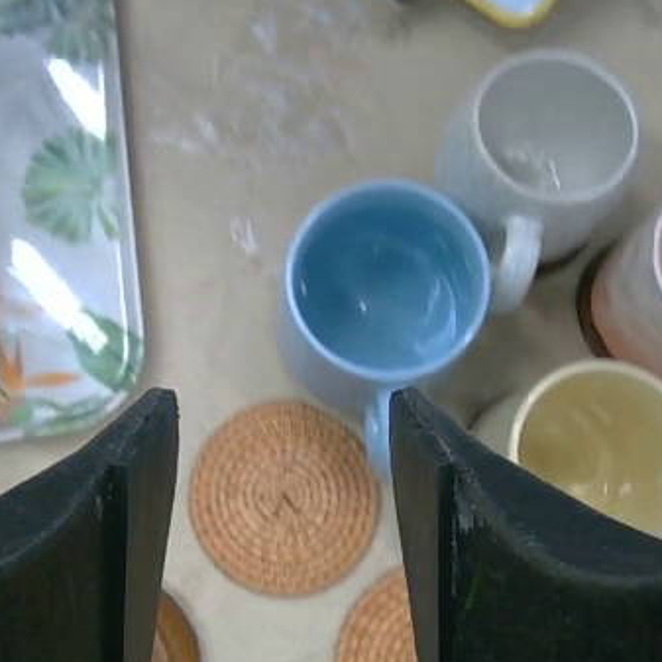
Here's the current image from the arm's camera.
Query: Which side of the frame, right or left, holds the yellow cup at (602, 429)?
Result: Right
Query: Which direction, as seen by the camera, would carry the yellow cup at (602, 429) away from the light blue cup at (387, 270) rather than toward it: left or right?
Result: Right
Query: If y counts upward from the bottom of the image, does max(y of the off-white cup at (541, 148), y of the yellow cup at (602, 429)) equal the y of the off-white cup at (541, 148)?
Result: Yes
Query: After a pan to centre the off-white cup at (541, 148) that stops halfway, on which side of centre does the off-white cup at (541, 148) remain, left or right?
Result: Right
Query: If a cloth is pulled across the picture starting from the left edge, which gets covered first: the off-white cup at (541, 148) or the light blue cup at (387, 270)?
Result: The light blue cup
